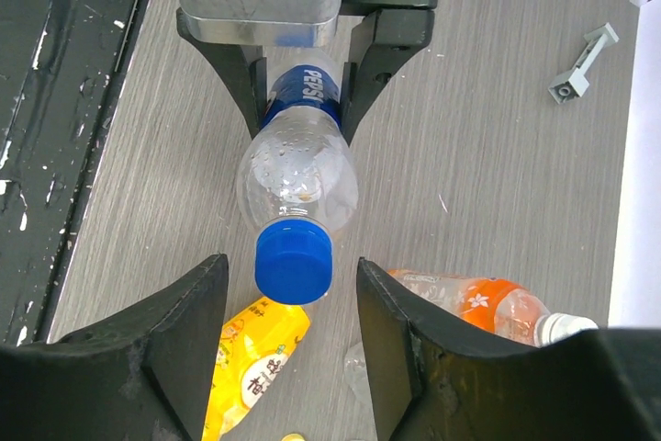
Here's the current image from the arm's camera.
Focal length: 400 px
A vertical line starts at the photo's centre and slides sideways. To reach a side edge without ever crossing the orange bottle at (491, 302), which way should it slide, left or right?
1) left
2) right
=> 1) left
Looking from the camera, where would a wedge on the blue cap at (294, 257) stop it from drifting sideways into the orange bottle at (491, 302), right or left?
1) right
2) left
=> 1) right
